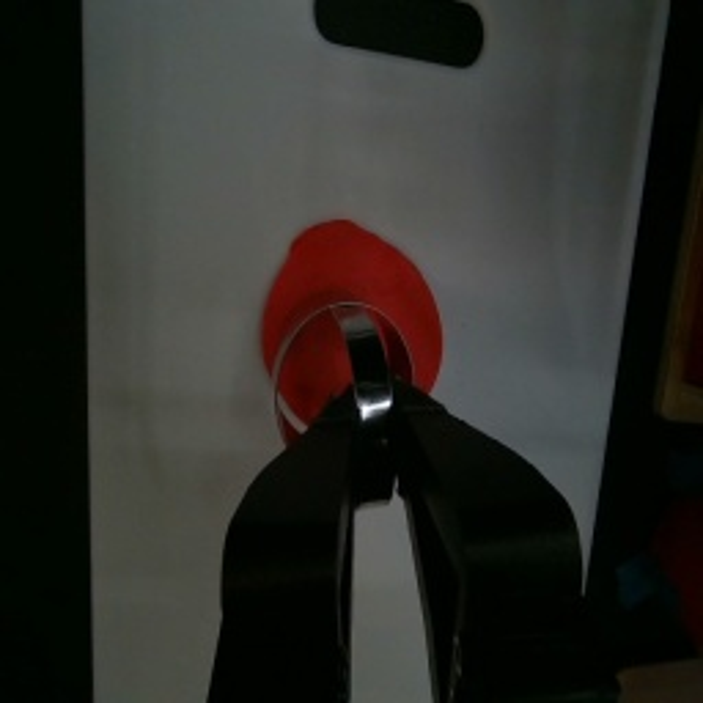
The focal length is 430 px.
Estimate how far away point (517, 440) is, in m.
0.256
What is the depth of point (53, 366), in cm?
21.4
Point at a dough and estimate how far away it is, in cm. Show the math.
Position in the image: (336, 281)
Opposite edges: (262, 346), (427, 287)
Apparent size = √((427 − 262)² + (346 − 287)²) = 175 px
Real size ≈ 9.2 cm
Depth = focal length × real size ÷ apparent size = 430 × 9.2 ÷ 175 = 22.6 cm
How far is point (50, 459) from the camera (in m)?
0.219
